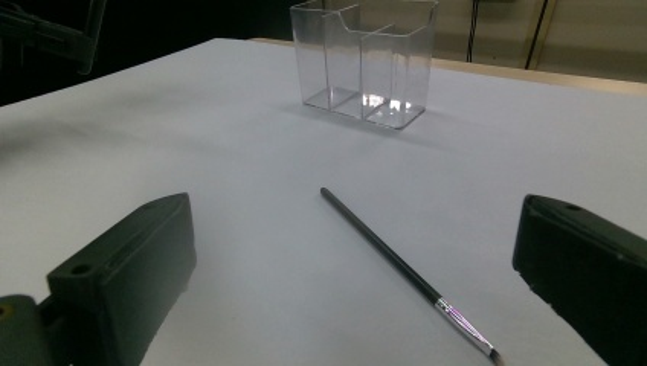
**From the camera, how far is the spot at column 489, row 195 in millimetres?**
228 mm

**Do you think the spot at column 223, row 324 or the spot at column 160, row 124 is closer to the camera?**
the spot at column 223, row 324

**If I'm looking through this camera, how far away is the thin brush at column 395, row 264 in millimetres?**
187 mm

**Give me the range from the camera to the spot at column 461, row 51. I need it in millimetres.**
1407 mm

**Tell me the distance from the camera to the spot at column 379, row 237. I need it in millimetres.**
203 mm

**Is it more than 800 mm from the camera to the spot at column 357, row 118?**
no

